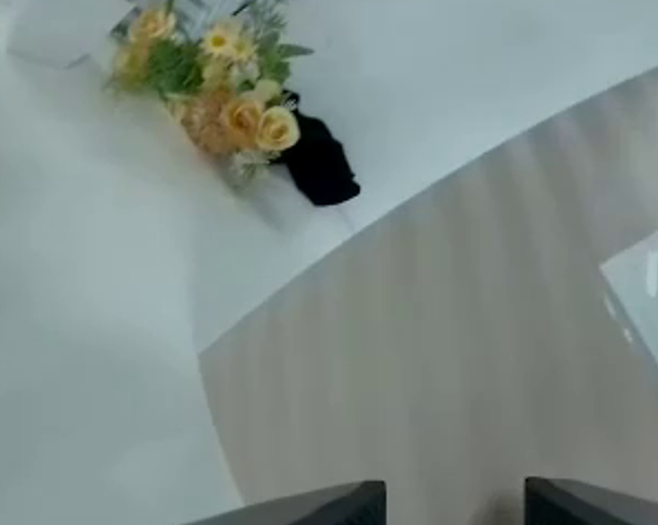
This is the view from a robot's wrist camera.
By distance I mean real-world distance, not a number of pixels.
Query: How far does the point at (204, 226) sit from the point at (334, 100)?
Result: 0.465 m
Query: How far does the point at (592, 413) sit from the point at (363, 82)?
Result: 0.675 m
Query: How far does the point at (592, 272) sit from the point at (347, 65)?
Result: 0.603 m
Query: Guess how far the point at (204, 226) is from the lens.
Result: 0.288 m
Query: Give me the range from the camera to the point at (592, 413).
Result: 0.077 m
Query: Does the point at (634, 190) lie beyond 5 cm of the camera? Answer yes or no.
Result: yes
